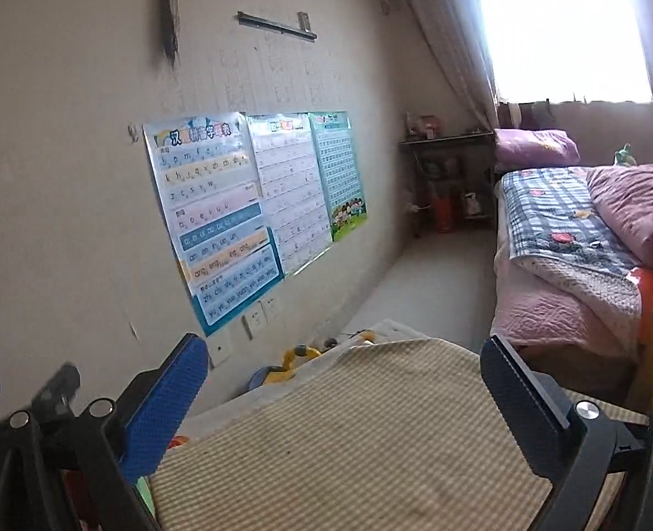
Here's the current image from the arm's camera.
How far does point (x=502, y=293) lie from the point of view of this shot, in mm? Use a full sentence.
The distance from the camera to point (x=502, y=293) comes out to 653 mm.
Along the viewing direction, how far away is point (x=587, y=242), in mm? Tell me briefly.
The distance from the camera to point (x=587, y=242) is 681 mm.
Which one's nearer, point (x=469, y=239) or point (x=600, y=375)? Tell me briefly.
Depth-wise, of point (x=469, y=239) and point (x=600, y=375), the nearer is point (x=600, y=375).
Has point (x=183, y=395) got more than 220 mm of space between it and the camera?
No
